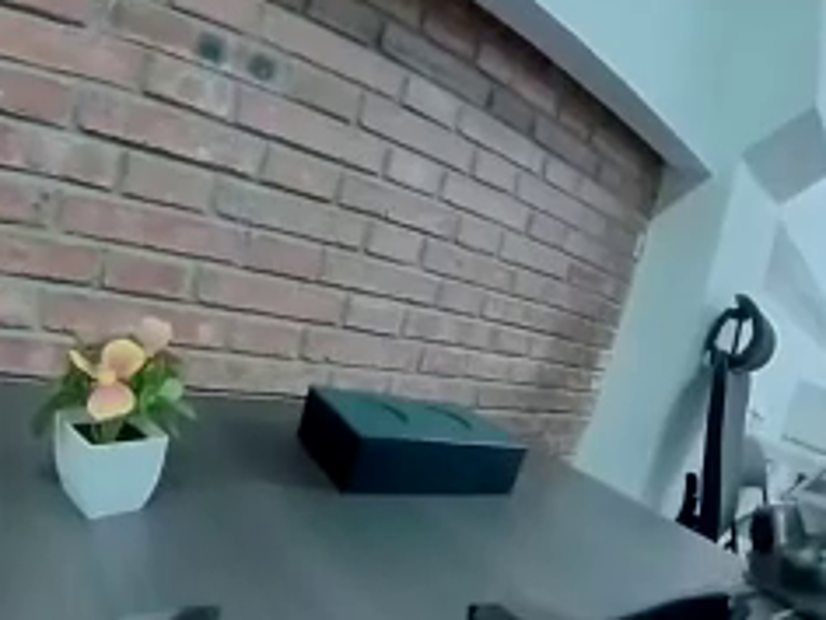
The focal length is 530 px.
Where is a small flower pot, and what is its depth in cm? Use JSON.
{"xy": [110, 478], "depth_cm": 36.8}
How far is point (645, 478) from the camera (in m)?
1.208
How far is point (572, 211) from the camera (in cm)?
103.2
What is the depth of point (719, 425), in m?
1.018
